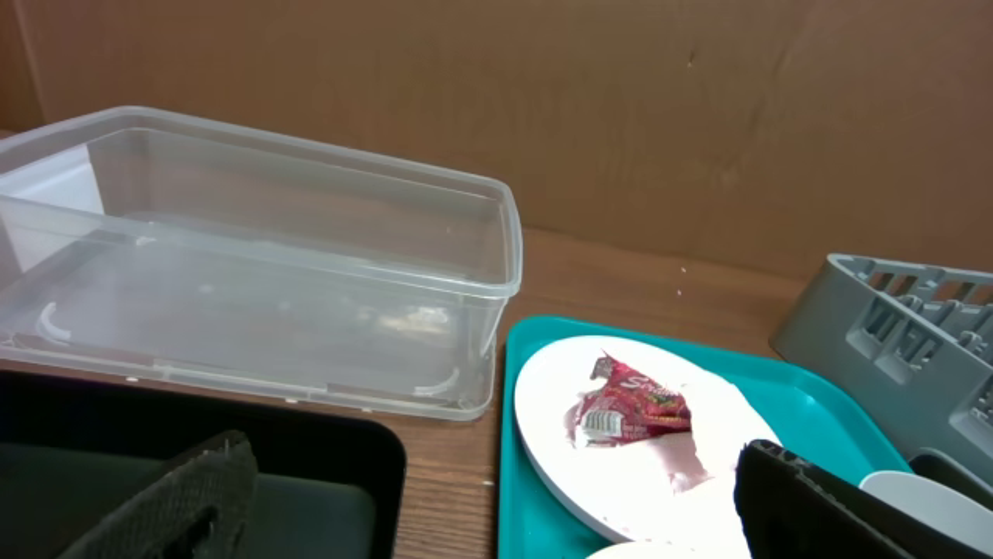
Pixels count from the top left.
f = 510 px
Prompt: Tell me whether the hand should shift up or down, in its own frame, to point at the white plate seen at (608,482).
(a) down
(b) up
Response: a

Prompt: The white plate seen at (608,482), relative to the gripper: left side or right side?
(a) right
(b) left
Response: a

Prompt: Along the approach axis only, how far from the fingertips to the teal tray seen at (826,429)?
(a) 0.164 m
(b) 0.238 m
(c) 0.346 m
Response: b

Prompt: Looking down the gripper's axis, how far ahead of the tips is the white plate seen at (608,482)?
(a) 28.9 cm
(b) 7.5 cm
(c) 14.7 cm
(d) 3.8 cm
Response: c

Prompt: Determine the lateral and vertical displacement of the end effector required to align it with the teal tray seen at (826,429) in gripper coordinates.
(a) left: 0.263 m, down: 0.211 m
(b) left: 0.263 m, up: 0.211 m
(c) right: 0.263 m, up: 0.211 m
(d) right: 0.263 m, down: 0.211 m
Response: d

